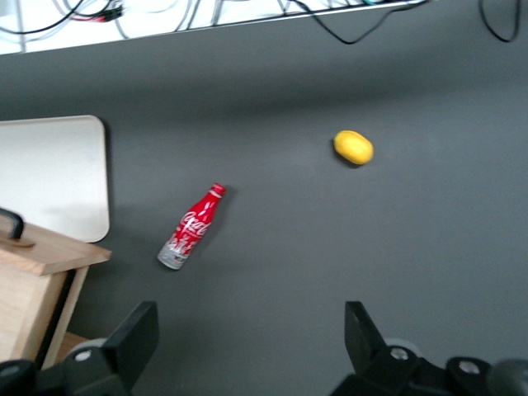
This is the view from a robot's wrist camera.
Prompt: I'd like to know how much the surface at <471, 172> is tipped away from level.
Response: 0 deg.

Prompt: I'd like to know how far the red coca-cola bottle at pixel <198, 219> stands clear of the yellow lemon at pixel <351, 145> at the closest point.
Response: 9.4 inches.

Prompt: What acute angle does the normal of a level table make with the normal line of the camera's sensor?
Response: 2 deg.

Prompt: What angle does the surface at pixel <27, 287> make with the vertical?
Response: 80 deg.

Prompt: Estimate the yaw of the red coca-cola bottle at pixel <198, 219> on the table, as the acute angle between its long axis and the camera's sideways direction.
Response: 55 deg.

